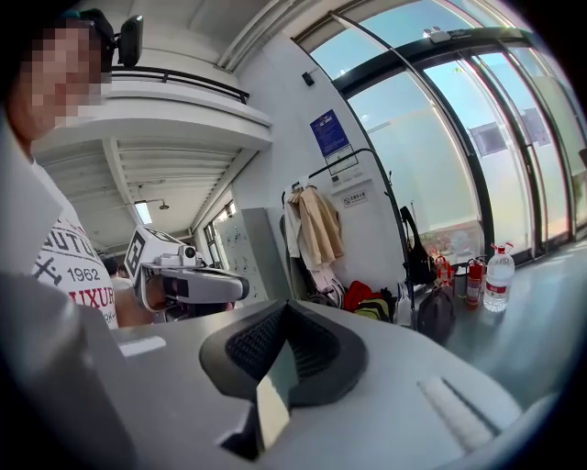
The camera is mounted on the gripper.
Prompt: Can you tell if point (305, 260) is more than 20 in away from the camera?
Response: yes

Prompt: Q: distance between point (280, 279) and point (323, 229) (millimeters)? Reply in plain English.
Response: Point (280, 279) and point (323, 229) sit about 1143 mm from each other.

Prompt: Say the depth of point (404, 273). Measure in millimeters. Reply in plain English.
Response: The camera is separated from point (404, 273) by 1064 mm.

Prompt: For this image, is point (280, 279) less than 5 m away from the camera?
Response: yes

